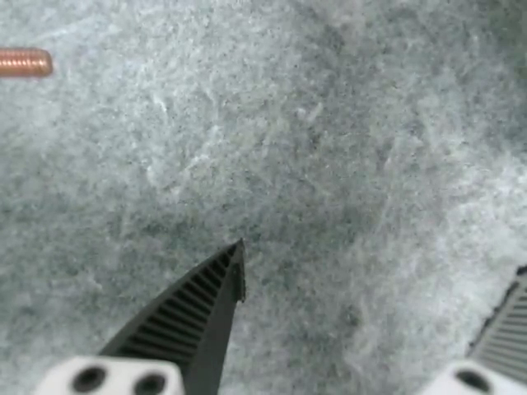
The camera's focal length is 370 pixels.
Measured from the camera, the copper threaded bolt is 5 inches away.
